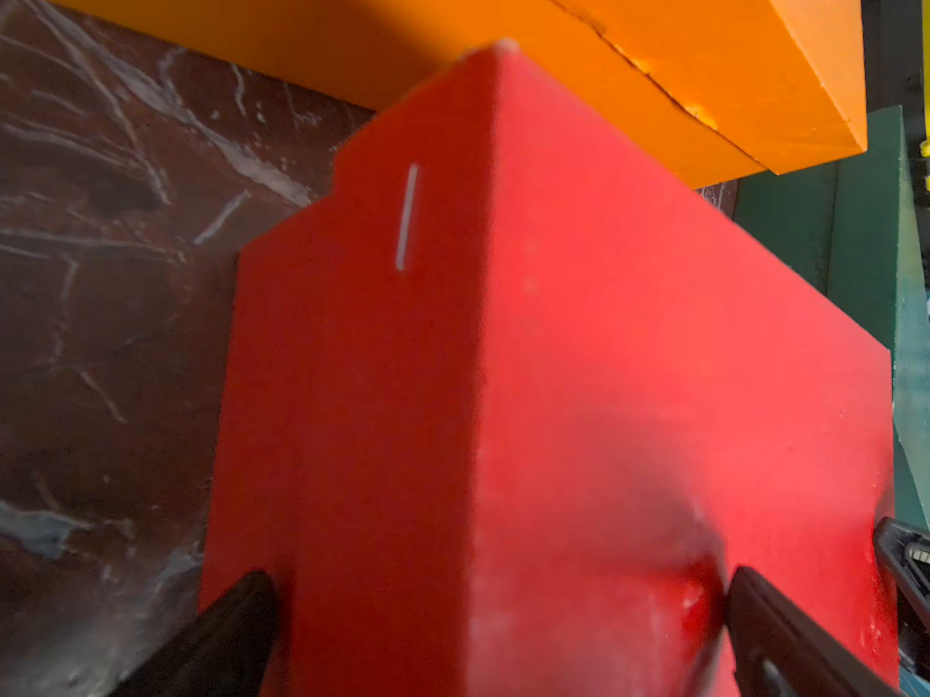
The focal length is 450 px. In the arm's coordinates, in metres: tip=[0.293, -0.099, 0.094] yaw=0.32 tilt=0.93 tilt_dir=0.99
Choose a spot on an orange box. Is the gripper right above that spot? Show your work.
Orange box: at (702, 31)
Where the gripper would land: (499, 587)
Gap right in the picture ≈ 0.057 m
Gap up in the picture ≈ 0.132 m
Picture right, in the arm's axes = (cos(yaw), sin(yaw)) = (cos(0.32), sin(0.32)) = (0.949, 0.315)
Picture up, in the arm's axes = (-sin(yaw), cos(yaw)) = (-0.315, 0.949)
Move = gap right × picture right + gap up × picture up = 0.057 × (0.949, 0.315) + 0.132 × (-0.315, 0.949) = (0.013, 0.143) m
Target = tip + move = (0.293, -0.099) + (0.013, 0.143) = (0.306, 0.044) m
Distance to move = √(0.013² + 0.143²) = 0.144 m
Lined up (within 0.02 m)? 0.144 ≥ 0.02, so no
